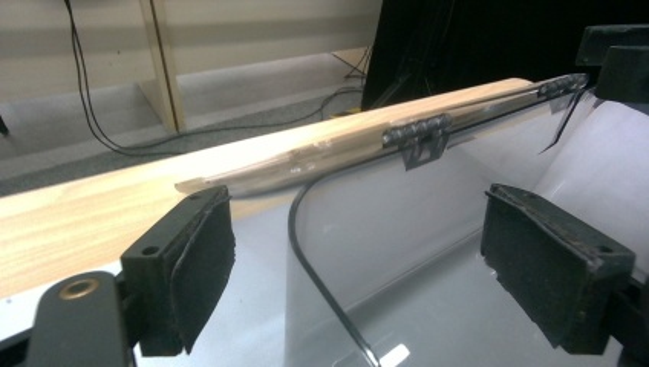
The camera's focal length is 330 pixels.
Give the depth of point (501, 61) relative to the camera. Use feet. Digits only.
3.8
I'm wondering how far point (467, 51) is from point (216, 98). Use feet. Digits only.
3.6
Which one is closer to the lens, point (322, 20) or point (77, 250), in this image?
point (77, 250)
How far is point (467, 51) from where the picture was taken in feet? Digits only.
4.1
